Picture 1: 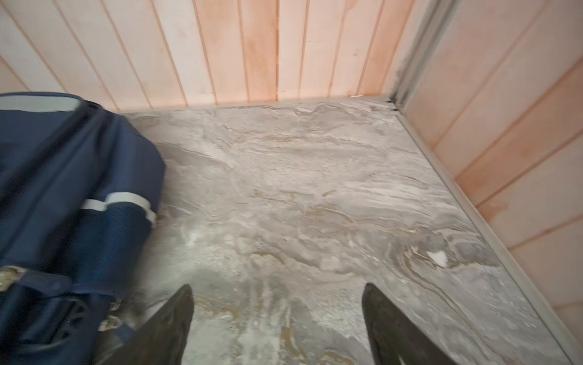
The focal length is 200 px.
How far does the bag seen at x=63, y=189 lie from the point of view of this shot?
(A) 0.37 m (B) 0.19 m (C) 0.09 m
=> (B)
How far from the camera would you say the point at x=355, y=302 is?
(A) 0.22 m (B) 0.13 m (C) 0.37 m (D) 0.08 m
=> (A)
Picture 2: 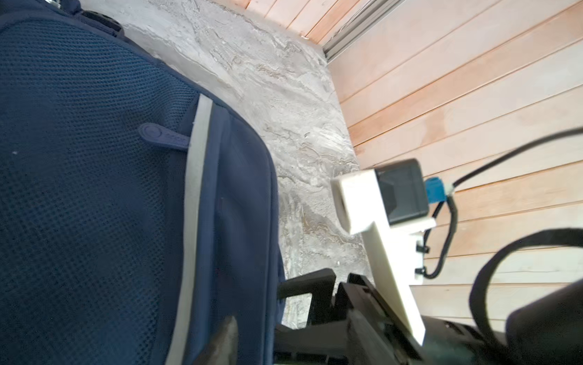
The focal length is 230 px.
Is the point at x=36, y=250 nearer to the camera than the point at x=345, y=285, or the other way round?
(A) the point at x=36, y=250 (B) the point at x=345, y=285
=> (A)
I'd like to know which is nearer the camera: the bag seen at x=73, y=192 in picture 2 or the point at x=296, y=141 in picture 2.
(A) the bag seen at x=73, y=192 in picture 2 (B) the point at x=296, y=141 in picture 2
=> (A)
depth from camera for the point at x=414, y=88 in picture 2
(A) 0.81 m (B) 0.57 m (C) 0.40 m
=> (B)
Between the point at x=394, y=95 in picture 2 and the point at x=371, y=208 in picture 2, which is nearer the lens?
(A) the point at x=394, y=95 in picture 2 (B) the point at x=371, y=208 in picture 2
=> (B)
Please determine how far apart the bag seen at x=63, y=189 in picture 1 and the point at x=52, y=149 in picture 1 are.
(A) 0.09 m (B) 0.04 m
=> (B)
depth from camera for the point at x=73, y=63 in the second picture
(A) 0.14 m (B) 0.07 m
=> (A)
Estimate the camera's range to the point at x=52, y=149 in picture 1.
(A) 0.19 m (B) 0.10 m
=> (A)
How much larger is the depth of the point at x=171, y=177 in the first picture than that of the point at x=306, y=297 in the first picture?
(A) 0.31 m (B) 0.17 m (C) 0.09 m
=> (C)
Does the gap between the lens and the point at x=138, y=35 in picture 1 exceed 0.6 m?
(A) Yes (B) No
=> (B)
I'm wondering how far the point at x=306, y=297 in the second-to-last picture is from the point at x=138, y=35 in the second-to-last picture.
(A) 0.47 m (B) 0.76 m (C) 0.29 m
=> (A)
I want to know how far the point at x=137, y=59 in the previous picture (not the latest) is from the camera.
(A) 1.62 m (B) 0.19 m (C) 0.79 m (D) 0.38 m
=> (D)
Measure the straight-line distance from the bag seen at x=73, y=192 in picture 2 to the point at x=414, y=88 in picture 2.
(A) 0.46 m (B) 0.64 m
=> (B)
